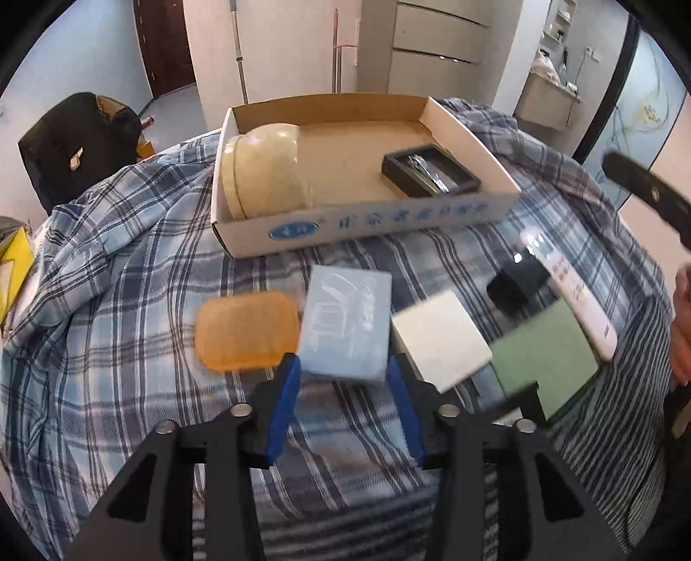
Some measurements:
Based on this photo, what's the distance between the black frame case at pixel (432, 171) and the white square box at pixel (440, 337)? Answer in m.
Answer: 0.157 metres
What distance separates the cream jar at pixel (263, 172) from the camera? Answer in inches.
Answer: 5.2 inches
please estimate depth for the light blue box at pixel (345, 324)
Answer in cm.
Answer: 13.7 centimetres
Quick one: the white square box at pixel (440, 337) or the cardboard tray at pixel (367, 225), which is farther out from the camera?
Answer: the cardboard tray
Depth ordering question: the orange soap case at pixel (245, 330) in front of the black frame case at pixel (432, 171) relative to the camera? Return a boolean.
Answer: true
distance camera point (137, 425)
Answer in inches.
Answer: 4.5 inches
